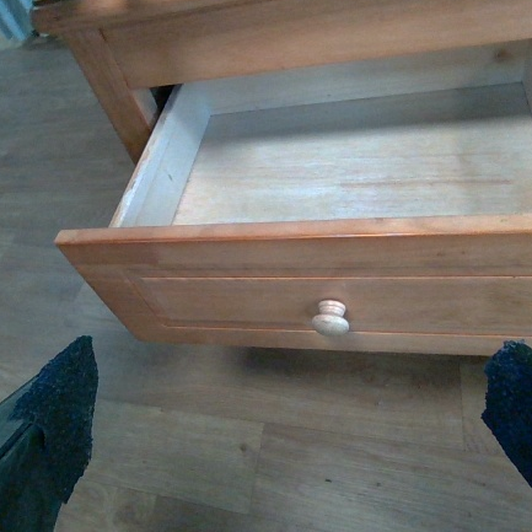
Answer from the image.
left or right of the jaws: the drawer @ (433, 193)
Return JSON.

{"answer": "right"}

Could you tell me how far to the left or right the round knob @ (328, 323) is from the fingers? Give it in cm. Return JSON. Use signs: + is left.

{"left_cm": -4.4}

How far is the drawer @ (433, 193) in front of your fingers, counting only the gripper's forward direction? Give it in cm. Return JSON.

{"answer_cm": 30.2}

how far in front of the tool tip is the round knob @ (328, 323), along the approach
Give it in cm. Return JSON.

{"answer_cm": 17.0}

